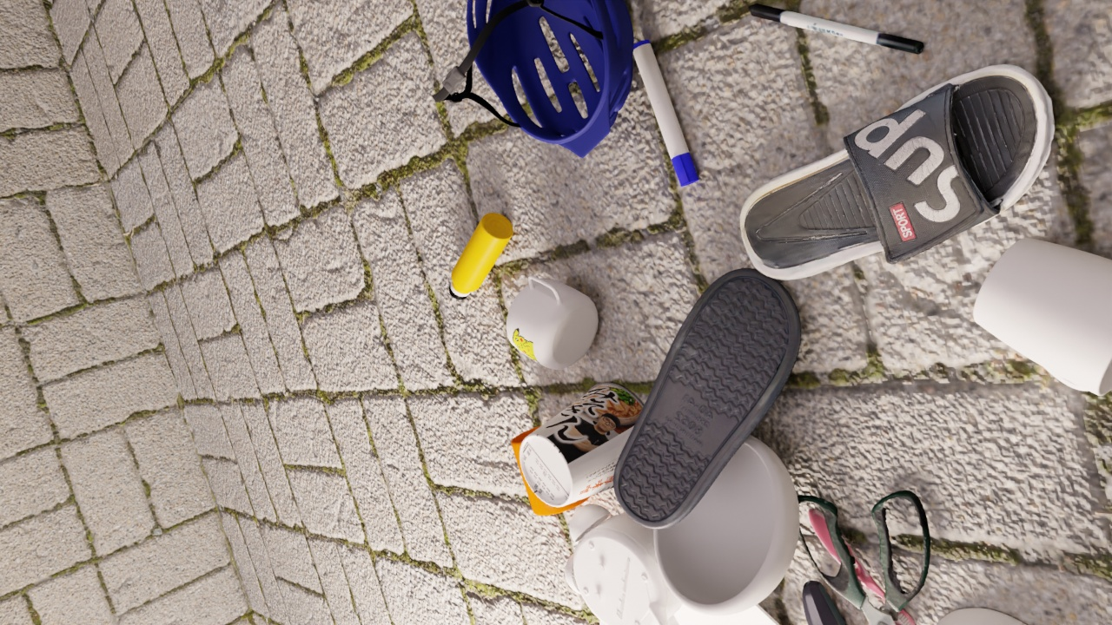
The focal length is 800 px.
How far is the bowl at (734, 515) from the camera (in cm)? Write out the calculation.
Edges: (790, 476), (674, 593)
Real size ≈ 16.3 cm
Size in pixels = √((790 − 674)² + (593 − 476)²) = 165 px
Distance from the camera = focal length × real size / size in pixels = 800 × 16.3 / 165 = 79.0 cm
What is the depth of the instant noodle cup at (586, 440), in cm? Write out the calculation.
Edges: (524, 482), (642, 403)
Real size ≈ 16.3 cm
Size in pixels = √((642 − 524)² + (482 − 403)²) = 142 px
Distance from the camera = focal length × real size / size in pixels = 800 × 16.3 / 142 = 91.8 cm
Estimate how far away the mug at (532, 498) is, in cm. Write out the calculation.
Edges: (513, 437), (564, 512)
Real size ≈ 11.6 cm
Size in pixels = √((564 − 513)² + (512 − 437)²) = 91 px
Distance from the camera = focal length × real size / size in pixels = 800 × 11.6 / 91 = 102.0 cm
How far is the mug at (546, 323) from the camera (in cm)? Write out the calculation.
Edges: (511, 302), (591, 346)
Real size ≈ 10.4 cm
Size in pixels = √((591 − 511)² + (346 − 302)²) = 91 px
Distance from the camera = focal length × real size / size in pixels = 800 × 10.4 / 91 = 91.4 cm
